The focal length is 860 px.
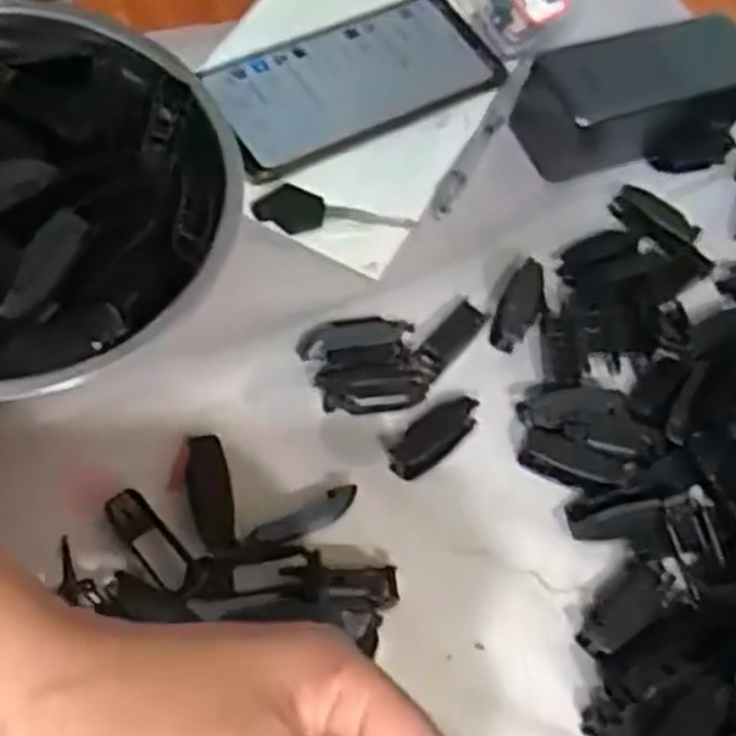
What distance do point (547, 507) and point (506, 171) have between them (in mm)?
190

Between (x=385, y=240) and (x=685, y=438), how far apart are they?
176 mm

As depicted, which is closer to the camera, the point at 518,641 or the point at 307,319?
the point at 518,641

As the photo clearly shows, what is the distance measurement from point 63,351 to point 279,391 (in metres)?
0.103

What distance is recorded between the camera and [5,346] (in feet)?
1.074

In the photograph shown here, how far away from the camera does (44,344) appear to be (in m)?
0.329

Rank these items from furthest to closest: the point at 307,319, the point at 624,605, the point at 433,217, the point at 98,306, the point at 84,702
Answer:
the point at 433,217 > the point at 307,319 > the point at 624,605 > the point at 98,306 > the point at 84,702

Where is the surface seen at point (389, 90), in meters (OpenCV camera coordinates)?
(0.012, -0.151, 0.476)

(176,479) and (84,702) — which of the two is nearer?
(84,702)

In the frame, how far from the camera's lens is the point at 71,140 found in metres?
0.361

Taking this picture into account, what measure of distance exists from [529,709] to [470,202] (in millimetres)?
255

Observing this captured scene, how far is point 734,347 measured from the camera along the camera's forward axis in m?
0.424

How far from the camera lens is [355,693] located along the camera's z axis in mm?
202

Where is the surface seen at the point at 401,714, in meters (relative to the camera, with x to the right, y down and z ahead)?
(0.008, 0.083, 0.202)

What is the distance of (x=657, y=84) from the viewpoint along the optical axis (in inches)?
17.75

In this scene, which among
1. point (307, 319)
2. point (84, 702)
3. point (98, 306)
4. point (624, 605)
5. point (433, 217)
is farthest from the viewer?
point (433, 217)

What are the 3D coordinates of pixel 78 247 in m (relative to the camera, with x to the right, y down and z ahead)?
(-0.113, -0.047, 0.336)

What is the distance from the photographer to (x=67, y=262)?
1.103ft

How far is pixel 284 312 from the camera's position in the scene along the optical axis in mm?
415

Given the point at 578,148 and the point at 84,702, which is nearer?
the point at 84,702

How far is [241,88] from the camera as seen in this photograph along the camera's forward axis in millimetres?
464

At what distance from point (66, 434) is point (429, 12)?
0.317 metres

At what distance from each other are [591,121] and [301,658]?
13.48 inches
